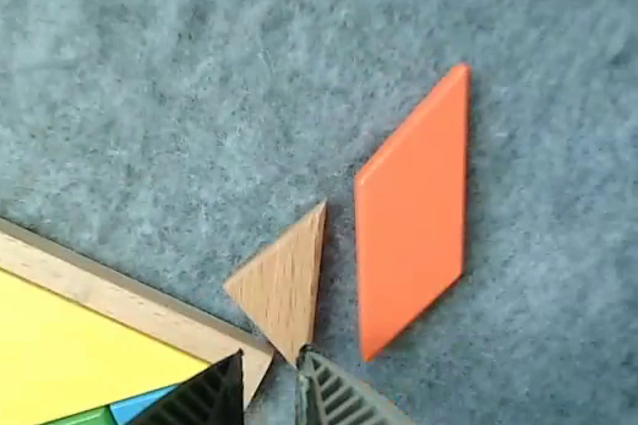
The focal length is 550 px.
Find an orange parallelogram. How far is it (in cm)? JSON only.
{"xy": [410, 214], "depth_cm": 13.0}
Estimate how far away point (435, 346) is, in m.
0.152
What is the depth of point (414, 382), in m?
0.156
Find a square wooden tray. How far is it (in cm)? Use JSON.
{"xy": [69, 274], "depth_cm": 14.2}
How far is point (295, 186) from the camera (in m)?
0.139
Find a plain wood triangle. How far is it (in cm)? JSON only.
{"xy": [287, 284], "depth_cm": 13.7}
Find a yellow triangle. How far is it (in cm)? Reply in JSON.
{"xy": [44, 344], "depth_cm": 14.8}
